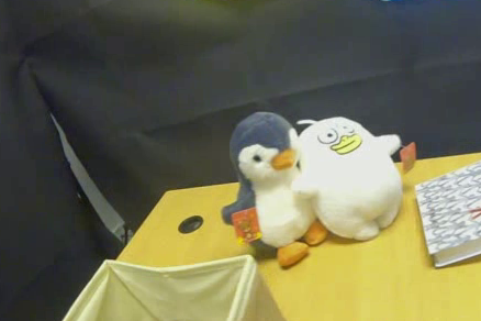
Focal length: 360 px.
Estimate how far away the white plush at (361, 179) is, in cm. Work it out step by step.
Actual size ≈ 14.9 cm
Opposite edges: (300, 172), (401, 185)
Size in the image = sqrt((401 - 300)^2 + (185 - 172)^2) = 102 px
Distance = focal length * actual size / size in the image = 360 * 14.9 / 102 = 52.6 cm
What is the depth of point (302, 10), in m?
0.65
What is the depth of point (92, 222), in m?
1.04
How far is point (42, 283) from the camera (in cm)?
85.7
